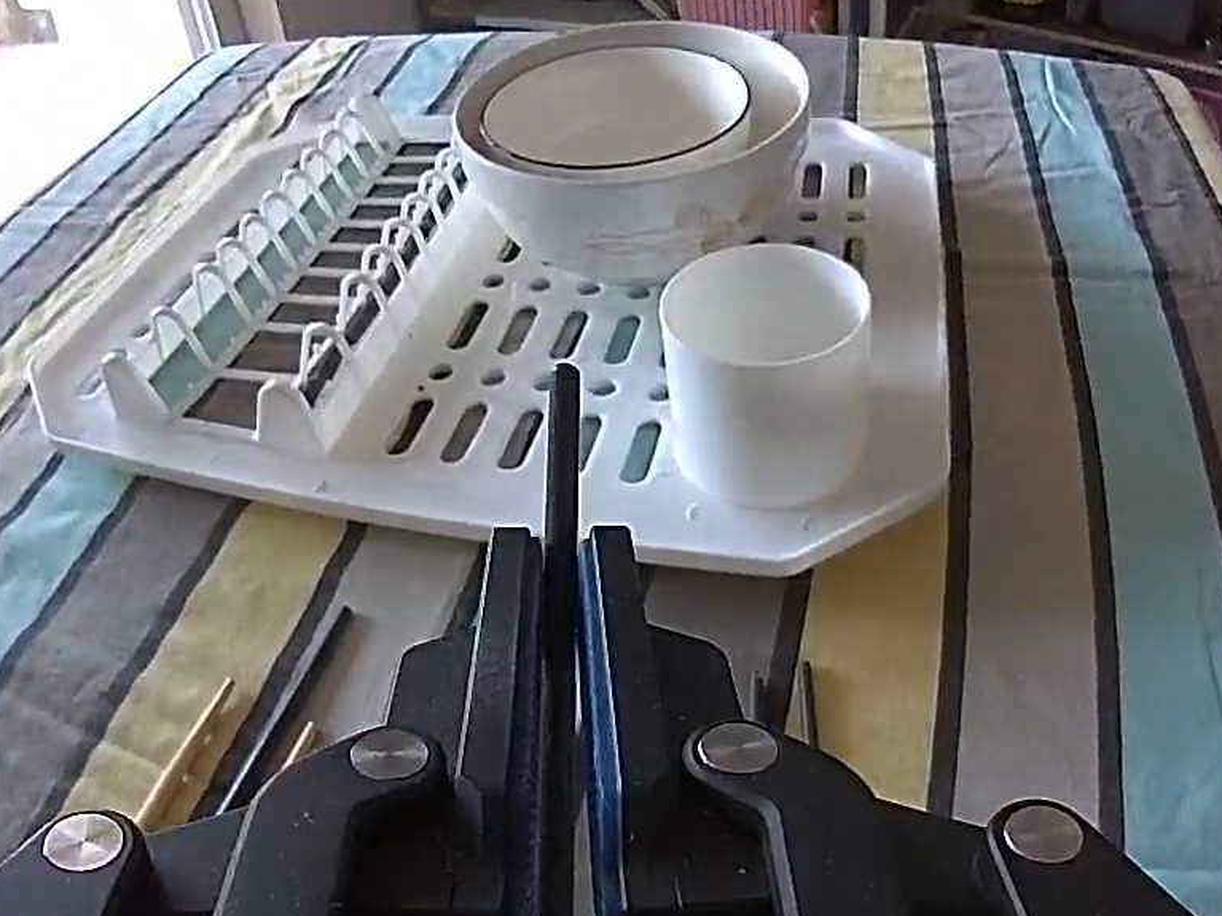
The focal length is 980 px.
Q1. Tell me the distance from the camera to the white cup.
A1. Around 32.2 cm.

Q2. Tell me the distance from the camera to the drying tray.
A2. Around 38.5 cm.

Q3. distance between the drying tray at (336, 340) and the white cup at (762, 325)?
A3. Estimated: 16.8 cm.

Q4. Does the white cup measure less than 14 cm from side to side?
A4. yep

Q5. how big is the white cup lengthwise
A5. Looks like 8.8 cm.

